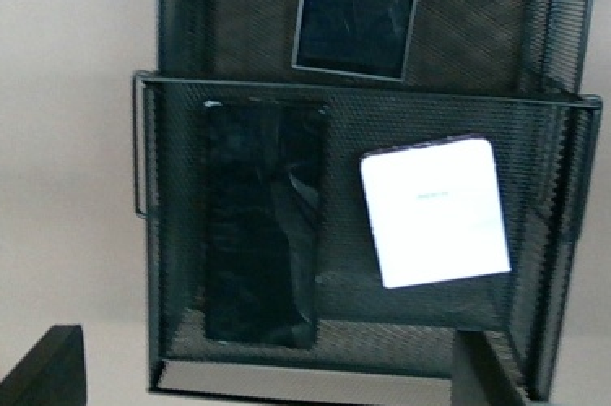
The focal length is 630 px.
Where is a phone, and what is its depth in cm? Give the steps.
Pixel: (264, 145)
Edge pixels: (207, 224), (317, 224)
Apparent size = 317 − 207 = 110 px
True size ≈ 7.0 cm
Depth = focal length × true size ÷ apparent size = 630 × 7.0 ÷ 110 = 40.1 cm
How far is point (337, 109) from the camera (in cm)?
37.7
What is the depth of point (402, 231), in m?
0.369
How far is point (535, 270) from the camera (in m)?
0.404
